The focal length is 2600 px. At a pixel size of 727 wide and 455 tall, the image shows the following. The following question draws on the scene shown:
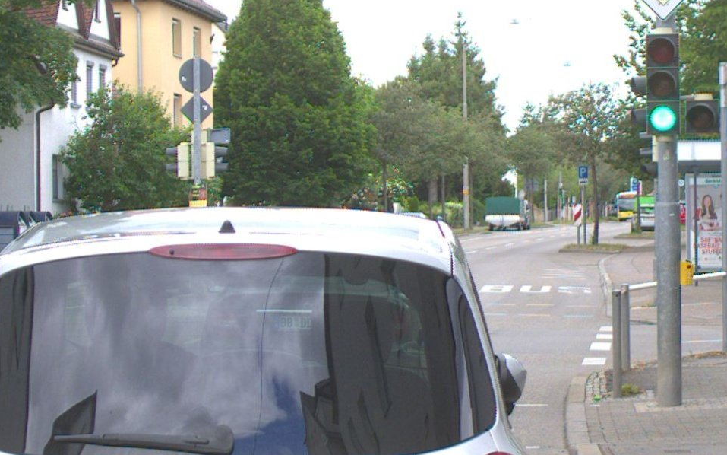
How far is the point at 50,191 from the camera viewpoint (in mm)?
78176

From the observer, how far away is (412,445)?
587 centimetres

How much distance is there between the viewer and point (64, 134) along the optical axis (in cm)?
7888

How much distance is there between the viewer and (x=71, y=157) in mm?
79398

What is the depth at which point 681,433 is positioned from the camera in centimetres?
1863

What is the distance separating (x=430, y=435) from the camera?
597 centimetres

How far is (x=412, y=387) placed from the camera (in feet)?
20.0

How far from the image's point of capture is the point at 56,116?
256 ft
